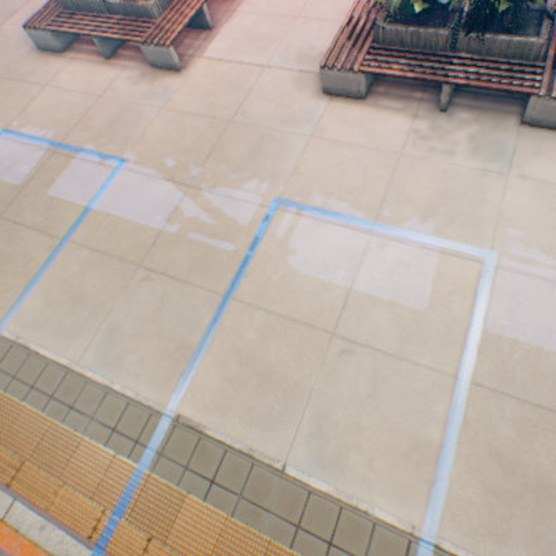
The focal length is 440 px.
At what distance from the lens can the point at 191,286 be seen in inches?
244

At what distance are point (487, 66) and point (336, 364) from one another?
484 cm

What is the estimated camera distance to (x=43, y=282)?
6.73 meters

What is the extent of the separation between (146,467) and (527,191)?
5893mm

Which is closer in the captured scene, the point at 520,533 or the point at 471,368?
the point at 520,533

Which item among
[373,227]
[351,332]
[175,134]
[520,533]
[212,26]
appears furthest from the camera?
[212,26]

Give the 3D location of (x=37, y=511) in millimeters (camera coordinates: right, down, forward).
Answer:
(-2663, 2552, 5359)

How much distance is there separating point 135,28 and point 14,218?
4.33 meters

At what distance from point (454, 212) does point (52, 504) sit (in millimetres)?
5999

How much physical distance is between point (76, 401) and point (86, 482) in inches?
37.8

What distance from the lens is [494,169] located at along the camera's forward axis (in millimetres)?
6033

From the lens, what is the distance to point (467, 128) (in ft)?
21.1

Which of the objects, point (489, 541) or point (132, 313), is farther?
point (132, 313)

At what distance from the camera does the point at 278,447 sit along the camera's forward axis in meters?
5.08

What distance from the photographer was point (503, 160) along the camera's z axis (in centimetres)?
607

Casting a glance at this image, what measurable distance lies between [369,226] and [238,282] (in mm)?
1965

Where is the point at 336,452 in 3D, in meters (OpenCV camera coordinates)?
(0.64, 1.82, 4.95)

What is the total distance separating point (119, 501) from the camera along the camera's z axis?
17.1ft

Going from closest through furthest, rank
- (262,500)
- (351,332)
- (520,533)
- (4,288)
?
(520,533)
(262,500)
(351,332)
(4,288)

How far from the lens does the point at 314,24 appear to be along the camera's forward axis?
27.2 feet

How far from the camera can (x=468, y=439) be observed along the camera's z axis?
4734 mm

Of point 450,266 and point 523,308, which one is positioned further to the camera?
point 450,266

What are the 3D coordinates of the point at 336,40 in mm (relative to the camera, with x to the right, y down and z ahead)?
(998, -4034, 7001)
